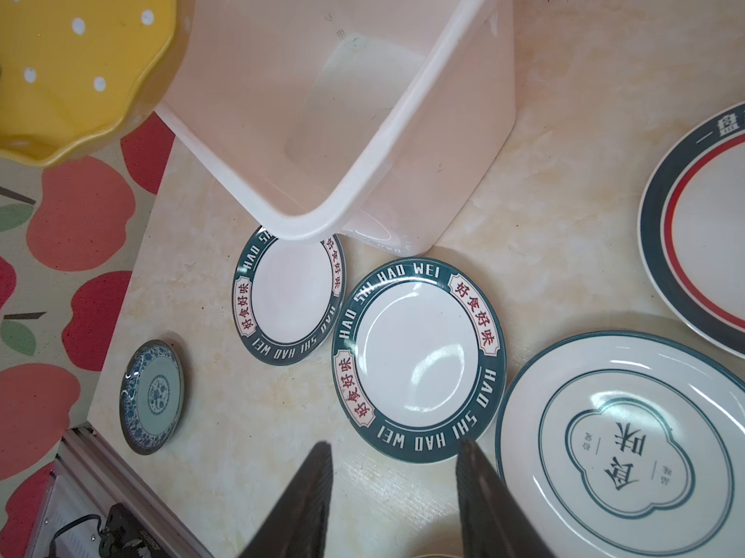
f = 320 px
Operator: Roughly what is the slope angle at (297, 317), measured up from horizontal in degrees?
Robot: 1°
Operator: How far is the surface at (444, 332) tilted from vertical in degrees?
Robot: 89°
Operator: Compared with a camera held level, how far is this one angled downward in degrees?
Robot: 59°
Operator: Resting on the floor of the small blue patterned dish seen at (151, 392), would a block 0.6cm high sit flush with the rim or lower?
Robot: yes
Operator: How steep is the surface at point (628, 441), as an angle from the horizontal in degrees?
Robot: 1°
